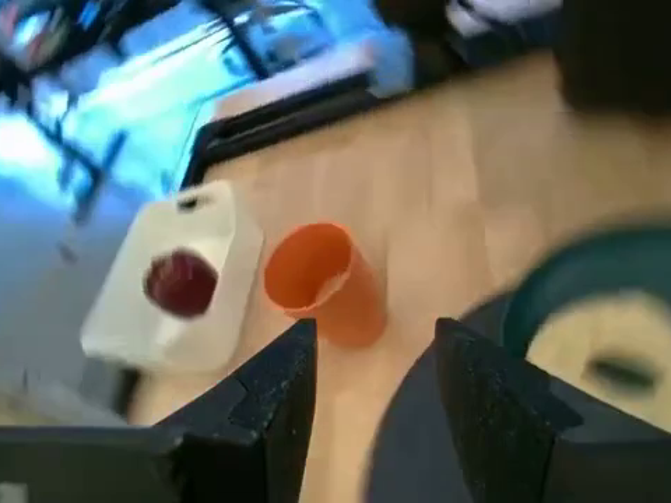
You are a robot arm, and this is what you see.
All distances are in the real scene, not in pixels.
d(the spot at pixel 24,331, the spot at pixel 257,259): 2.225 m
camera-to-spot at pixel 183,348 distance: 0.404 m
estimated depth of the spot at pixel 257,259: 0.515 m
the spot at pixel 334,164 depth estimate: 0.556 m
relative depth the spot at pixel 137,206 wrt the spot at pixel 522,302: 2.077 m
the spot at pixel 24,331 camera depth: 2.174 m
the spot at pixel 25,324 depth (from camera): 2.200 m
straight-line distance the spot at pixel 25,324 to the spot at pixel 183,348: 2.290 m
